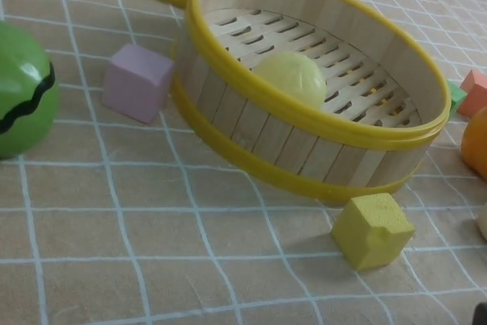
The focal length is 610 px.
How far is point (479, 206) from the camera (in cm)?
51.5
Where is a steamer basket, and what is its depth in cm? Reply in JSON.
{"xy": [341, 152], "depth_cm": 41.2}
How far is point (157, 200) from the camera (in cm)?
37.7
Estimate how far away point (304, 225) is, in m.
0.41
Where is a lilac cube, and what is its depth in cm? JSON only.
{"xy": [139, 73], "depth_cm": 40.3}
